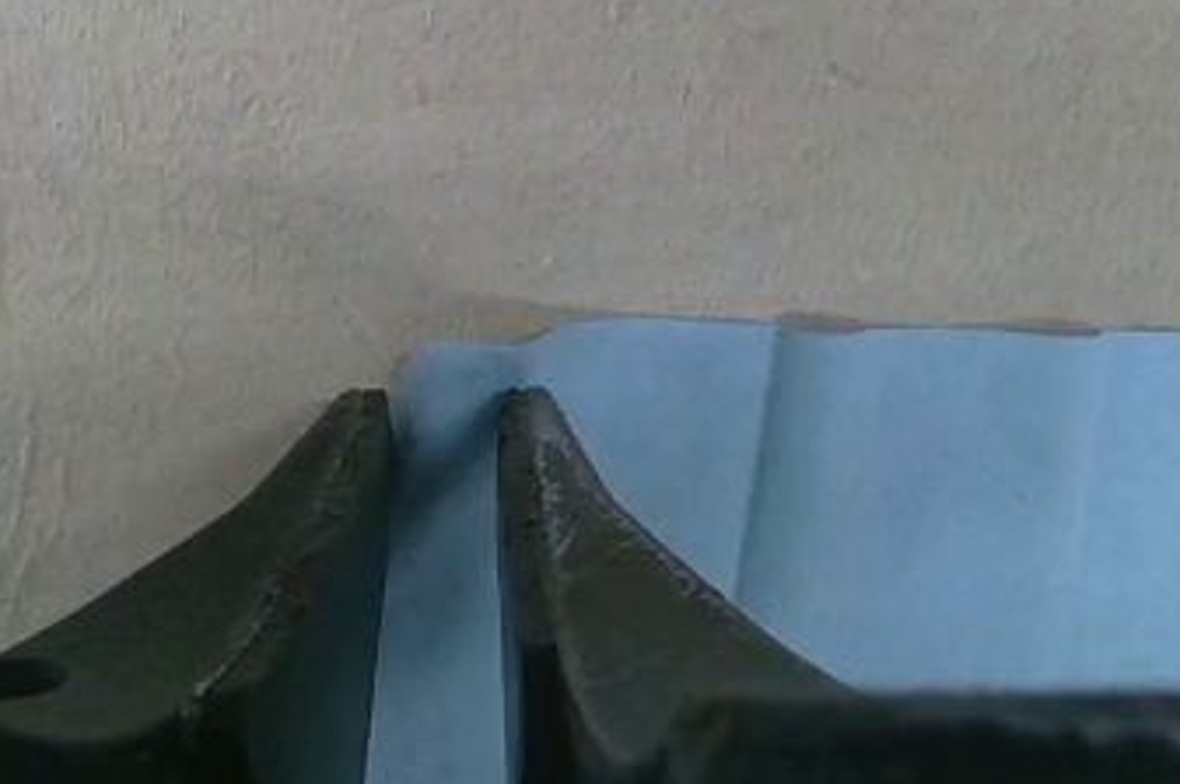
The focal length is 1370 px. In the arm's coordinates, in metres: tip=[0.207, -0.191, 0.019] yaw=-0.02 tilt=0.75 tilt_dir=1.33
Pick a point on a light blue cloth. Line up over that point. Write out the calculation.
Light blue cloth: pixel (957, 498)
Spot straight below the gripper: (435, 406)
Error right in the image ≈ 0.065 m
Error up in the image ≈ -0.016 m
Image right, in the arm's axes = (cos(yaw), sin(yaw)) = (cos(-0.02), sin(-0.02)) = (1.000, -0.020)
Image up, in the arm's axes = (-sin(yaw), cos(yaw)) = (0.020, 1.000)
Move = error right * image right + error up * image up = 0.065 * (1.000, -0.020) + (-0.016) * (0.020, 1.000) = (0.065, -0.017) m
Target = tip + move = (0.207, -0.191) + (0.065, -0.017) = (0.272, -0.208) m
Distance to move = sqrt(0.065^2 + (-0.017)^2) = 0.067 m
Lined up before moving (within 0.02 m)? 0.067 >= 0.02, so no
